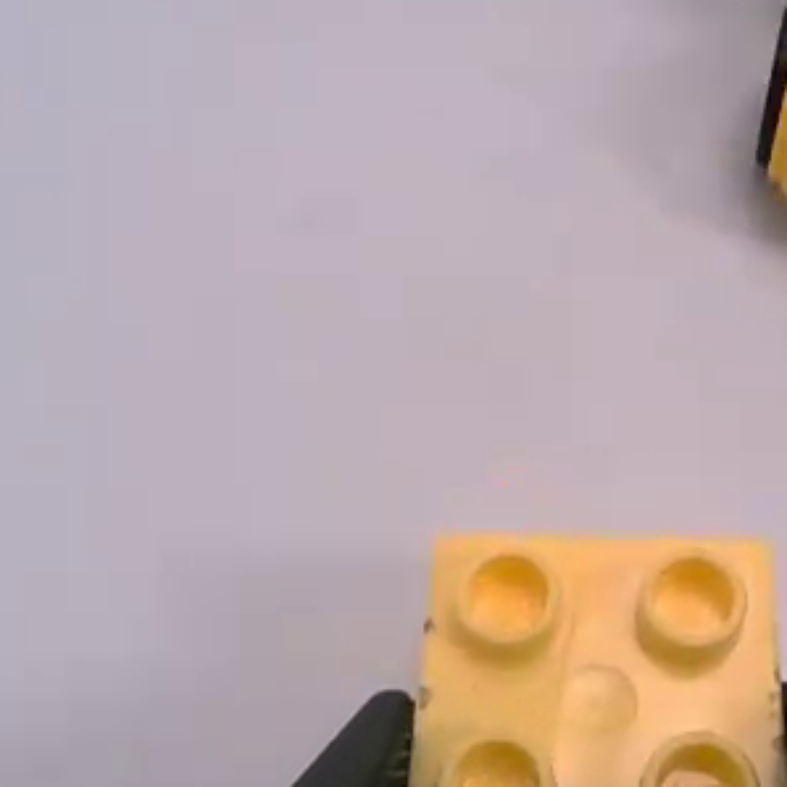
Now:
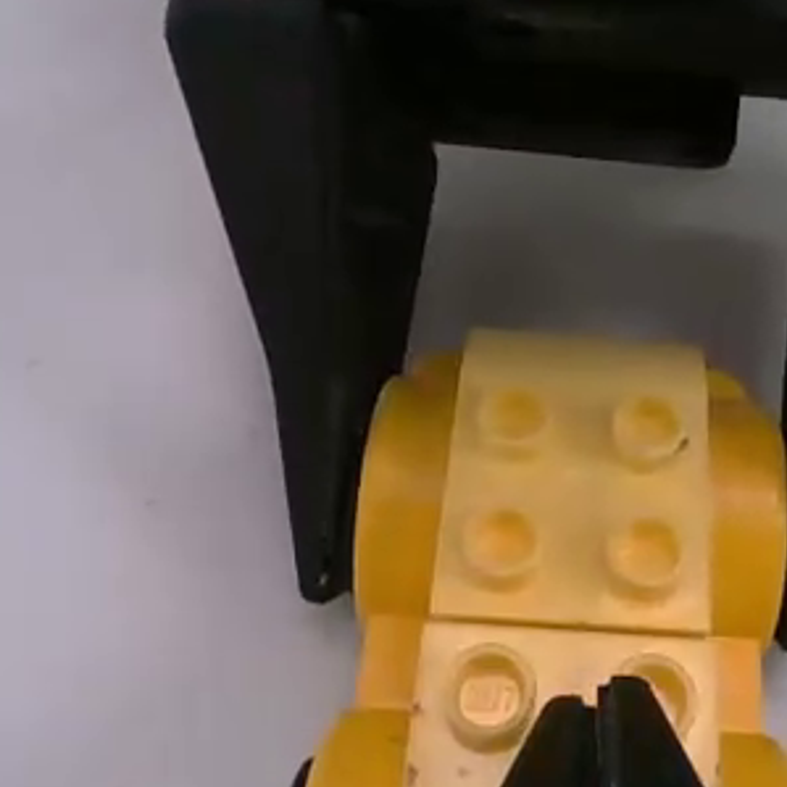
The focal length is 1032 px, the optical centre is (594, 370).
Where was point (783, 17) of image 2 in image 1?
out of view
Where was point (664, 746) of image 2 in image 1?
on the gripper
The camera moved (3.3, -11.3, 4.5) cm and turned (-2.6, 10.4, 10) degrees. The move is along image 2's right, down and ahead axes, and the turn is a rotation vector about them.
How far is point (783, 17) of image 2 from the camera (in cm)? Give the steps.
In image 1: out of view, so can't triangulate
Estimated depth ≈ 11.2 cm
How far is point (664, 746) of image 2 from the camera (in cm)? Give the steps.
In image 1: it moves with the camera, so can't triangulate
Estimated depth ≈ 7.8 cm
